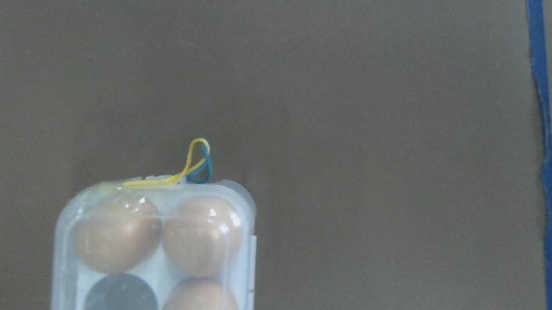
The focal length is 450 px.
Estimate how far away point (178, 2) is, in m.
0.295
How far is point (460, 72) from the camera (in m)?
0.291
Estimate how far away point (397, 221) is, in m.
0.289
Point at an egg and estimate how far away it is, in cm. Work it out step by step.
Pixel: (198, 307)
Edge pixels: (165, 305), (236, 305)
Size in the image = 236 − 165 = 71 px
True size ≈ 4.0 cm
Distance = focal length × true size / size in the image = 450 × 4.0 / 71 = 25.4 cm
